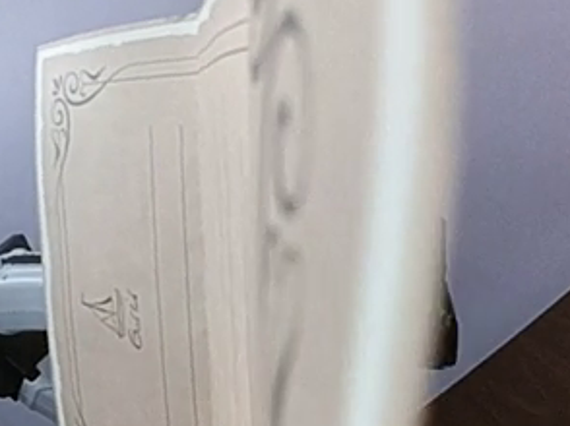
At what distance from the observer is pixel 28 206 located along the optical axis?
28.10 inches

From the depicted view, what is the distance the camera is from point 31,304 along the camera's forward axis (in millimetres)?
474

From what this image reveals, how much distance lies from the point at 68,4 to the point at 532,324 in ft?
2.149

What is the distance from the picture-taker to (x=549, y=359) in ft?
2.167

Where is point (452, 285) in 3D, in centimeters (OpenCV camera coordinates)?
(20.5, 8.6, 78.3)

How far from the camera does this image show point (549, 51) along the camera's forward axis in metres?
0.777

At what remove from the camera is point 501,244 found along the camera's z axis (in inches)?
30.93

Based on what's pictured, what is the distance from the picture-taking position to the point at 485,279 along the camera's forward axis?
787mm

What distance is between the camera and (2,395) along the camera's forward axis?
1.746ft

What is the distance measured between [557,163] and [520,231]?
10.1 centimetres

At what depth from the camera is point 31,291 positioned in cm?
46.7

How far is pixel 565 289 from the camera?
80.2 centimetres

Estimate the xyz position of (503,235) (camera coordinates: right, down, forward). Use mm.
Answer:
(270, 23, 786)

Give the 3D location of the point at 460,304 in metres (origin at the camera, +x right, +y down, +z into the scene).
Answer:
(0.217, 0.110, 0.786)
